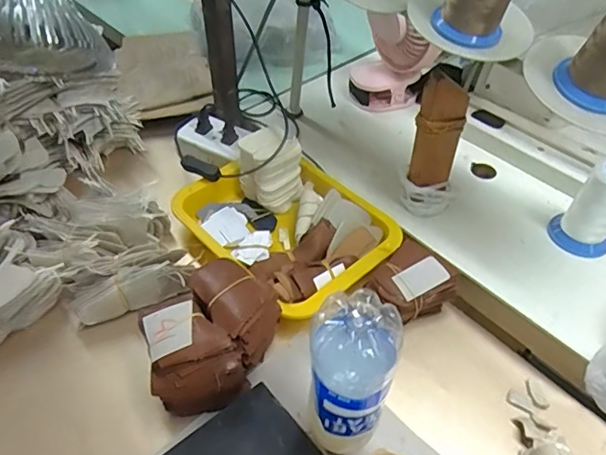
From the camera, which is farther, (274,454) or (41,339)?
(41,339)

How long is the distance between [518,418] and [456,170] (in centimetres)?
32.1

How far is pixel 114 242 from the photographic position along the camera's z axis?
0.57 metres

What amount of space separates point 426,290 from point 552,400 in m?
0.16

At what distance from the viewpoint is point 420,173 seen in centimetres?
60.5

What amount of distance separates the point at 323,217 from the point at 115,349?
0.927 ft

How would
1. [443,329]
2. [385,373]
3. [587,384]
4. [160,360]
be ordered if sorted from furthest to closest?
1. [443,329]
2. [587,384]
3. [160,360]
4. [385,373]

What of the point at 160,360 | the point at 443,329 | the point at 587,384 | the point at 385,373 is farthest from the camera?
the point at 443,329

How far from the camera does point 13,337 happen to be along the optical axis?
530 millimetres

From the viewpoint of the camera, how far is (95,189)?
0.63 metres

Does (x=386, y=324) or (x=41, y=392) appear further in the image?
(x=41, y=392)

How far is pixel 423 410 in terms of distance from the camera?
0.49 m

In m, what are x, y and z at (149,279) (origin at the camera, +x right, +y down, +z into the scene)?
(-0.167, 0.056, 0.531)

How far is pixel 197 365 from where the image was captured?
1.430 ft

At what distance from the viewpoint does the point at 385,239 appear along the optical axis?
1.943ft

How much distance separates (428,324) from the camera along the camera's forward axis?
560 mm

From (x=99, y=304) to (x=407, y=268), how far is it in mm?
335

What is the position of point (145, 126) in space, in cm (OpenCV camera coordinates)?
(-25.1, -16.0, 77.6)

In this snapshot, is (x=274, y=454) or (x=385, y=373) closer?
(x=385, y=373)

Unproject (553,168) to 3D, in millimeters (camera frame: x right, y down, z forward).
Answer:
(336, -79, 674)

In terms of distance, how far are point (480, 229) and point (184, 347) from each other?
387mm

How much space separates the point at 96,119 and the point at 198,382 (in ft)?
1.41

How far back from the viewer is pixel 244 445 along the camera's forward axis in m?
0.44
